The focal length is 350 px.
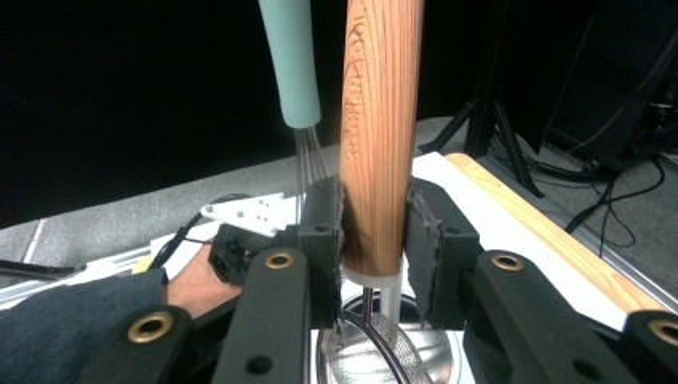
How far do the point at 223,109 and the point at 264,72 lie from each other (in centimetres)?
19.6

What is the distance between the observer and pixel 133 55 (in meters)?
1.02

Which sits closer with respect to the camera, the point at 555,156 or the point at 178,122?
the point at 178,122

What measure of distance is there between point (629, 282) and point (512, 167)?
1.10 m

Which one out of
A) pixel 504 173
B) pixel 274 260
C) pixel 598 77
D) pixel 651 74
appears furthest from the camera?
pixel 504 173

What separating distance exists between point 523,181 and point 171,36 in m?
1.38

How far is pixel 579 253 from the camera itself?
46.5cm

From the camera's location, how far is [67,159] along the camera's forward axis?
114.0 cm

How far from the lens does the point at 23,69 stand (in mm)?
948

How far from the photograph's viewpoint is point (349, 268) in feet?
0.36

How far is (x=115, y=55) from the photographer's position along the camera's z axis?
1.00 meters

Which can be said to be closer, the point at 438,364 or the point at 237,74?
the point at 438,364

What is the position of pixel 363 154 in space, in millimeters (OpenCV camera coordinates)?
(7, -10, 95)

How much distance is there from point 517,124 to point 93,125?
61.65 inches

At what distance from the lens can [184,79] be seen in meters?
1.11

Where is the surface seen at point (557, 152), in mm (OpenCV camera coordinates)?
(994, -175, 1569)

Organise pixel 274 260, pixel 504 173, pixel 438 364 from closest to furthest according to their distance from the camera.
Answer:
pixel 274 260 → pixel 438 364 → pixel 504 173

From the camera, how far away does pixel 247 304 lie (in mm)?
59

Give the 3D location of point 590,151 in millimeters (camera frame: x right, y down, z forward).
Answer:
(1026, -163, 1401)

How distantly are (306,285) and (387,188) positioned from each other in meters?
0.04

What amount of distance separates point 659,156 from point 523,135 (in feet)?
2.27

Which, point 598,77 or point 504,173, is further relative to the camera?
point 504,173

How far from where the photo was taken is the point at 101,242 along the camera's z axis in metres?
1.39
